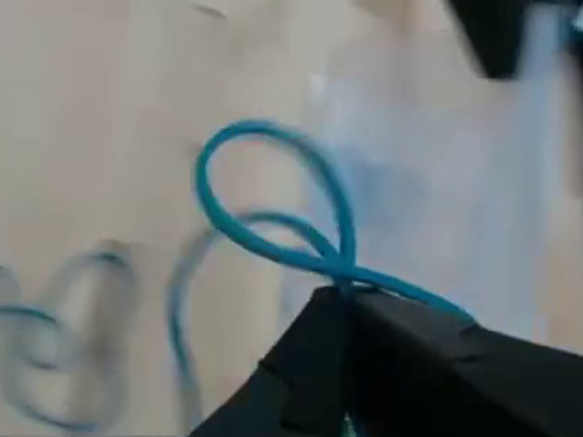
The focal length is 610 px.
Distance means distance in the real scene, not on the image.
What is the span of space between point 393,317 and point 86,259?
22.0 centimetres

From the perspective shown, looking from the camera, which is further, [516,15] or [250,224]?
[250,224]

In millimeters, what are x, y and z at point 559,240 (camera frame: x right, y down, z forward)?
(193, 16, 437)

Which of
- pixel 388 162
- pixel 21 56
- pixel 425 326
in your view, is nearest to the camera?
pixel 425 326

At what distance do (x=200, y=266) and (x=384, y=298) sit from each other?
0.213 metres

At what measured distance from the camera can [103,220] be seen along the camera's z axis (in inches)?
11.26

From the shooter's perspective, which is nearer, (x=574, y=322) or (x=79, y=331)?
(x=79, y=331)

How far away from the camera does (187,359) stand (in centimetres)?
28.5

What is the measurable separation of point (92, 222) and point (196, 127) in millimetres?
78

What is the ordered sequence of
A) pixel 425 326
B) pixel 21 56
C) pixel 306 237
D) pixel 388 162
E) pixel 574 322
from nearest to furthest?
pixel 425 326 → pixel 21 56 → pixel 306 237 → pixel 388 162 → pixel 574 322

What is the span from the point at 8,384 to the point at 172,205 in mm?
110

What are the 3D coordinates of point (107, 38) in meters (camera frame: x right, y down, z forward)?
(-0.098, -0.096, 0.316)

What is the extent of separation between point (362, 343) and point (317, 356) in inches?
0.61

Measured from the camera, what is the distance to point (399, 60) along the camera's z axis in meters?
0.415

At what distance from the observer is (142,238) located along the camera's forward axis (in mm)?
292

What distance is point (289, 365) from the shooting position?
0.073m

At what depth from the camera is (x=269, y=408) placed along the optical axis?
0.207 ft

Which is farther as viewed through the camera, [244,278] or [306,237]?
[306,237]

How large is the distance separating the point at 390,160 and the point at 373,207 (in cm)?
3.7

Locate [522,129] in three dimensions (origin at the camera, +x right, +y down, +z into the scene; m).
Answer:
(0.175, -0.068, 0.456)

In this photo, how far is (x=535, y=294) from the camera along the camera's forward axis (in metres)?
0.408

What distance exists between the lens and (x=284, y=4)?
382mm

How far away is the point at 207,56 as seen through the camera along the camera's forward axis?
0.342 meters
